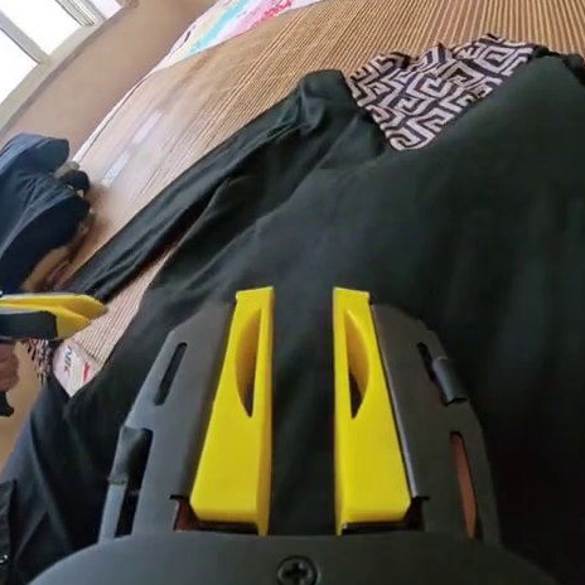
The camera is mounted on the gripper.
So how far away from us is the surface at 63,122 in this picture, in cm? From the lens, the surface at 63,122 is about 154.2 cm away.
I wonder if the surface at 105,85 is further away from the camera than the surface at 135,174. True or false? true
What is the Euclidean distance between the surface at 135,174 and the surface at 72,255, in cm? In the real scene, the surface at 135,174 and the surface at 72,255 are separated by 22.2 cm, point to point.
between the surface at 72,255 and the surface at 172,23 which is further from camera As for the surface at 72,255 and the surface at 172,23, the farther away is the surface at 172,23.
Could you check if the surface at 236,95 is closer to the camera than 30 cm? True or false? false
